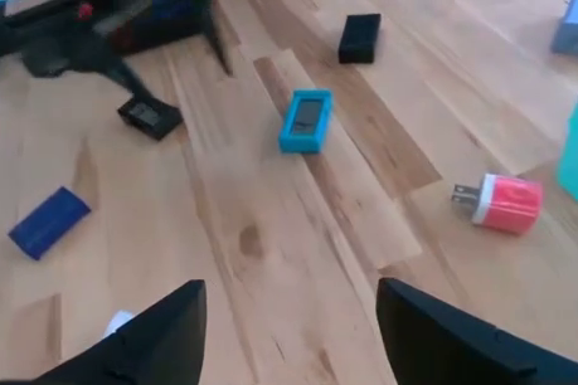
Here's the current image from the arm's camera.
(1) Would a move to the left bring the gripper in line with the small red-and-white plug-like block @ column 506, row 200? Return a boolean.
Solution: false
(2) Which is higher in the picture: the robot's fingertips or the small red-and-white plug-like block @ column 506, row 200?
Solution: the small red-and-white plug-like block @ column 506, row 200
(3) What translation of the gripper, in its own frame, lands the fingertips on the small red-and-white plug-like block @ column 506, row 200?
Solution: right 144 mm, then down 20 mm, then forward 149 mm
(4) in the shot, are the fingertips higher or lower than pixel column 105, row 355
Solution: higher
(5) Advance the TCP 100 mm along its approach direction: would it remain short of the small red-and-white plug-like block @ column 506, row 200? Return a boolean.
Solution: true
